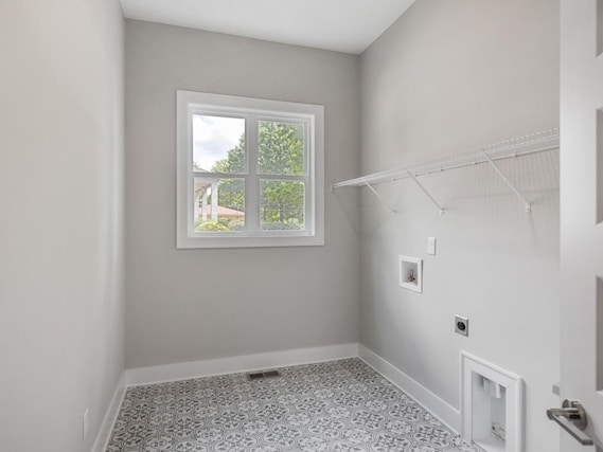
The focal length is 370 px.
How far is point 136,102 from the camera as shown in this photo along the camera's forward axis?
287 cm

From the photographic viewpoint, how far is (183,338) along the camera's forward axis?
3.00 metres

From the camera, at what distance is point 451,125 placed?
227 cm

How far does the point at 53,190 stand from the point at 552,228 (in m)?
2.04

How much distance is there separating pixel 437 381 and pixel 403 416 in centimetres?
32

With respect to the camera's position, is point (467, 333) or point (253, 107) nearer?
point (467, 333)

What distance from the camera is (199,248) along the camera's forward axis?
3026mm

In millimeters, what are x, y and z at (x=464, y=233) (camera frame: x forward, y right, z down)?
(2160, 958, 44)

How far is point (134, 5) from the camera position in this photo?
8.79 ft

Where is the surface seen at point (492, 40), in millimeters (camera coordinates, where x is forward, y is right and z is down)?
(1955, 1014, -985)

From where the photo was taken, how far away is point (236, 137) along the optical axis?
3.23 m

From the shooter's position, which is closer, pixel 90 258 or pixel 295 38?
pixel 90 258

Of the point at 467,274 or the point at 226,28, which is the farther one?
the point at 226,28

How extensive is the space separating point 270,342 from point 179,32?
2.68 meters

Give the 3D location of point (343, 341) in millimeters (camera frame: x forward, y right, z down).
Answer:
(3439, 395, 1077)

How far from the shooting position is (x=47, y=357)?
129cm

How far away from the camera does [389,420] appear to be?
2346mm

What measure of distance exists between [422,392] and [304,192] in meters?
1.88

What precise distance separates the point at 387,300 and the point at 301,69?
2.14 meters

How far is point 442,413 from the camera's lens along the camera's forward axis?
2344 millimetres

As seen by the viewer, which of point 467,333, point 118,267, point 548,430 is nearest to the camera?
point 548,430

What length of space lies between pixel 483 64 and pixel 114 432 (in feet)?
9.87

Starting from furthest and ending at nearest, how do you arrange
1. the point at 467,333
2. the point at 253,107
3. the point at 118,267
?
1. the point at 253,107
2. the point at 118,267
3. the point at 467,333
